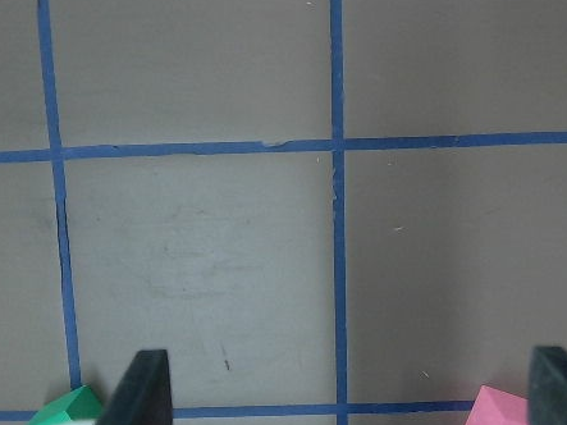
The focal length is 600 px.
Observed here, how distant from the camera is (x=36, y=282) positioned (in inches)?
20.84

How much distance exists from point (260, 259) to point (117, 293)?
0.424 feet

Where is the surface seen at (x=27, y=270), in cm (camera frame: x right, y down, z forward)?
(-22.2, 5.1, 52.8)

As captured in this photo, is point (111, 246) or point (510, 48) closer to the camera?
point (510, 48)

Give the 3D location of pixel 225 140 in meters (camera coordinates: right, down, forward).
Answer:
(-0.048, -0.061, 0.504)

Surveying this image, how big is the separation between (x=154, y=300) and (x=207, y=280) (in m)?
0.05

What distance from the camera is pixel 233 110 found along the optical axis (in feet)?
1.64

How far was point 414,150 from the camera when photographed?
1.636 feet

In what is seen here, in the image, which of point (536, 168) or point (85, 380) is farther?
point (85, 380)

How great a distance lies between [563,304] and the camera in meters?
0.51

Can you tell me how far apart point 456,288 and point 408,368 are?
8.3cm

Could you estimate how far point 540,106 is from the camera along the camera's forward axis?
48.9 centimetres

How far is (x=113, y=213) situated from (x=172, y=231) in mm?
52

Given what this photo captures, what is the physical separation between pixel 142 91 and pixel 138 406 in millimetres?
415

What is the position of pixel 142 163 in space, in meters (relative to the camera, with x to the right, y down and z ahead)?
(-0.118, -0.042, 0.510)

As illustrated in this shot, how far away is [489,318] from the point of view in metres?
0.52

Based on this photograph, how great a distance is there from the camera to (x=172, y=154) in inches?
19.99

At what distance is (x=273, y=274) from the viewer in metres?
0.52

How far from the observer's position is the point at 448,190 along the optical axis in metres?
0.50

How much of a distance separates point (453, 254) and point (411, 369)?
0.360 ft

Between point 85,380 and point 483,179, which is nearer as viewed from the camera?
point 483,179
